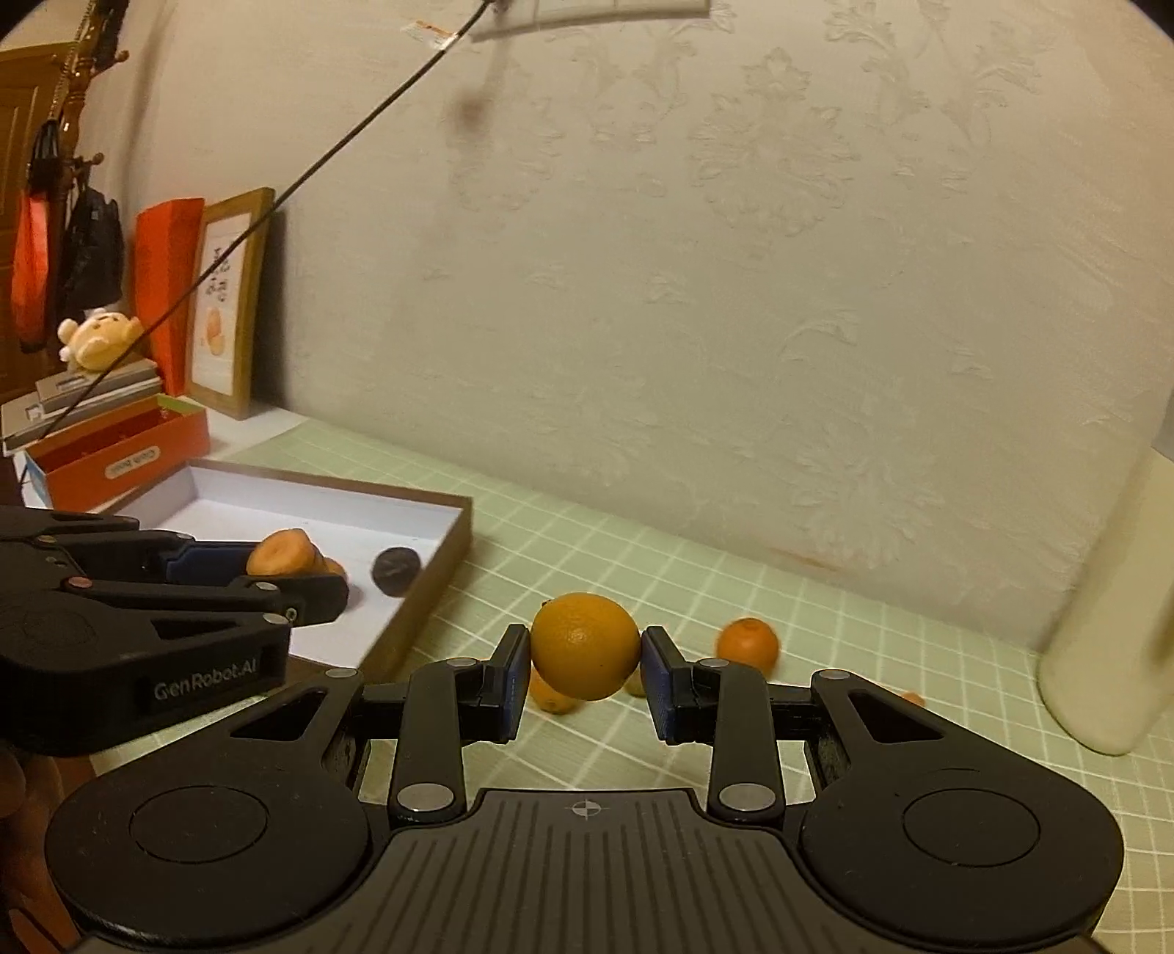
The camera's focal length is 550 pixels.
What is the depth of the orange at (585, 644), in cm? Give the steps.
Actual span ≈ 2.8 cm
Endpoints: (585, 593), (585, 701)
Span in the image = 701 − 593 = 108 px
Depth = focal length × actual span / span in the image = 550 × 2.8 / 108 = 14.3 cm
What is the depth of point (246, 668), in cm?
11.3
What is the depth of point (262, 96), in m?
0.579
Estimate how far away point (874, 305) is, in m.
0.373
